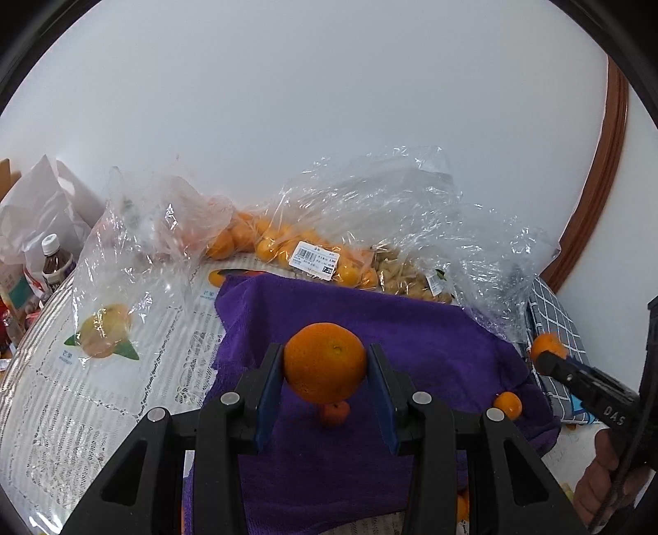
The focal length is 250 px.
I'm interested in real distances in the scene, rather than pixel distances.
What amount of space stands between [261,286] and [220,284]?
0.066 metres

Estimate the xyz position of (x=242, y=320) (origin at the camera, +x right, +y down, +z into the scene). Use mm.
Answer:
(-67, 28, 194)

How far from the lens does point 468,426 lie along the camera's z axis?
6.5 cm

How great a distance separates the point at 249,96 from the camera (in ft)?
0.895

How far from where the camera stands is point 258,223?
33.3 centimetres

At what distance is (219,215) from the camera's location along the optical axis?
284mm

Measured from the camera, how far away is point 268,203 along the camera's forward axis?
344 mm

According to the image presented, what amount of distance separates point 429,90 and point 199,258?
0.403 metres

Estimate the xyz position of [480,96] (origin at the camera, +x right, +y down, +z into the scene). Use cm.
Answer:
(25.8, -31.7, 27.3)

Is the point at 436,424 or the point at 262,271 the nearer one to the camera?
the point at 436,424

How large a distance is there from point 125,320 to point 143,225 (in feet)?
0.332

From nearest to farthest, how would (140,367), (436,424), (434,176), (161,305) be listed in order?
(436,424), (140,367), (161,305), (434,176)

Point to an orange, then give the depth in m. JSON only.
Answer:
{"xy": [324, 362], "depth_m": 0.105}

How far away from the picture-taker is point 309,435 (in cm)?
16.2

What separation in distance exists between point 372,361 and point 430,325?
217mm

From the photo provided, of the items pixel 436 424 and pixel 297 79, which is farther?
pixel 297 79

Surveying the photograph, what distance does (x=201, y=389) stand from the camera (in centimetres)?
16.9

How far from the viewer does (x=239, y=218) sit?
0.335m
